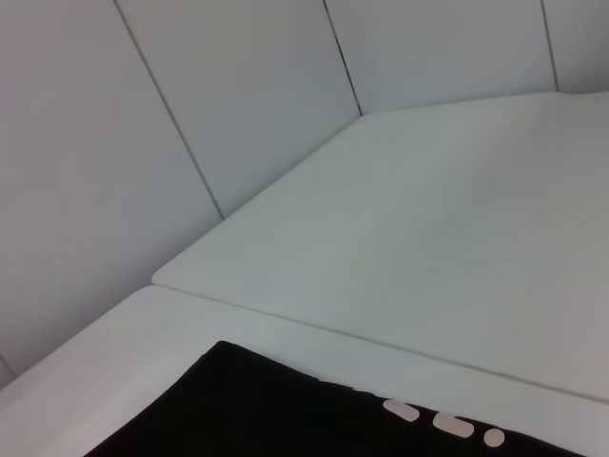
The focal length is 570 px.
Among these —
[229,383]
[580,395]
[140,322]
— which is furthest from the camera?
[140,322]

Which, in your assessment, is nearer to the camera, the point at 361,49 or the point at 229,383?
the point at 229,383

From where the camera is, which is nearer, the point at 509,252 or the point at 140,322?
the point at 509,252

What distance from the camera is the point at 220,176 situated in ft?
3.260

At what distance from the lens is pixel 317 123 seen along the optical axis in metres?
1.127

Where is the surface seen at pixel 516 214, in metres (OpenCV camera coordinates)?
(0.235, -0.018, 0.661)

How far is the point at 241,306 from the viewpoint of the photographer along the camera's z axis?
713 millimetres

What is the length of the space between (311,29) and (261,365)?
724 millimetres

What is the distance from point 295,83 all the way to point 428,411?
768mm

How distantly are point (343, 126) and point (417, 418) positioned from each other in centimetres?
81.9

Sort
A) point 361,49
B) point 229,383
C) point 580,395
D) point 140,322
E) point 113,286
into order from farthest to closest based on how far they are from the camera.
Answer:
point 361,49 > point 113,286 > point 140,322 > point 229,383 > point 580,395

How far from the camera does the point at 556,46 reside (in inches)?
35.20

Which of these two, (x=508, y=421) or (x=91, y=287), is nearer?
(x=508, y=421)

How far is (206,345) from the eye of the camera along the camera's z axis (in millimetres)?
665

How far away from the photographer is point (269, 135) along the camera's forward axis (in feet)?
3.455

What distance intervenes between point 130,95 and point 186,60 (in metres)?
0.112

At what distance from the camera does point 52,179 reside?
81.7 cm

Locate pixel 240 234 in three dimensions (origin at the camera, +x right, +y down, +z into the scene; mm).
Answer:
(-110, 6, 908)

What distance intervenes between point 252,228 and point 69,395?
14.03 inches

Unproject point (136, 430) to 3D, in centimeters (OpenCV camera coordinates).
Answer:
(-16.8, 19.4, 56.5)

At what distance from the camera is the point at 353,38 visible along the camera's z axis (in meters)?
1.107

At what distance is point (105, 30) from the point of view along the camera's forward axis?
83.6 cm

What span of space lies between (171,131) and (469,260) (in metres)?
0.532
